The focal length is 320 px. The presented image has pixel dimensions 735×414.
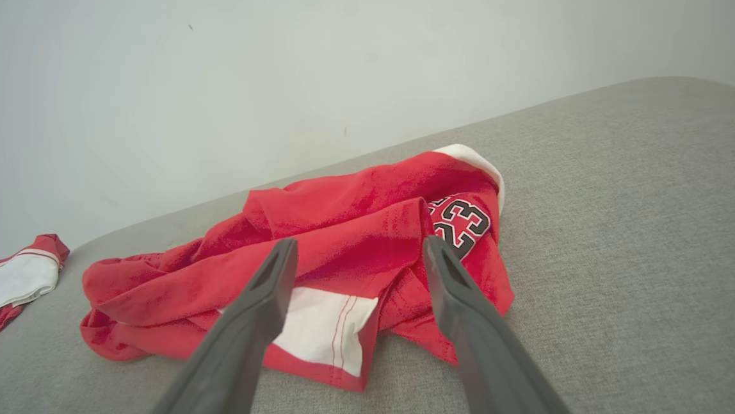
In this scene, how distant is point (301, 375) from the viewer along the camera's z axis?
0.176 m

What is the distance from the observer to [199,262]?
0.232 meters

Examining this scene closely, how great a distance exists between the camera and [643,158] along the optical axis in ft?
0.812

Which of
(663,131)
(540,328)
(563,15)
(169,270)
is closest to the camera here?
(540,328)

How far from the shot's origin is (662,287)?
0.159 m

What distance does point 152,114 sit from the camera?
64.6cm

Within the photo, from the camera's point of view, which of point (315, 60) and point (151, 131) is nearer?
point (315, 60)

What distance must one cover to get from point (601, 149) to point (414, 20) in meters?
0.392

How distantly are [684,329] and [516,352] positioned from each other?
0.147m

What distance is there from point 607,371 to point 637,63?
0.624 m

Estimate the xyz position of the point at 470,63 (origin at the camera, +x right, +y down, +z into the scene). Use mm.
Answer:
(180, -248, 566)

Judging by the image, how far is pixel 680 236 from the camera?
0.179 meters

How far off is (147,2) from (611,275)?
749mm

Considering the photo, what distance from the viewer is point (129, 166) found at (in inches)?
27.73

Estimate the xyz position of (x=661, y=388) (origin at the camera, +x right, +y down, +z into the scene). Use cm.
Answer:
(13.4, 8.1, 12.6)

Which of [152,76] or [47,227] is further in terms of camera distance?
[47,227]

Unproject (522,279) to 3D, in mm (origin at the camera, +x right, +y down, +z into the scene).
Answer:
(98, 46, 191)

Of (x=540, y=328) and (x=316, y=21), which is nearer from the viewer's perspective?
(x=540, y=328)

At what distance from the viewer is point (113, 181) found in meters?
0.726

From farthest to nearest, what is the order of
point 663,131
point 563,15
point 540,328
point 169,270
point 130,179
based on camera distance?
point 130,179
point 563,15
point 663,131
point 169,270
point 540,328

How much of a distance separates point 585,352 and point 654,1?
63.6 cm

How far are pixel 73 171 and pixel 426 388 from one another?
0.921 meters

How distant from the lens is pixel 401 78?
587 mm
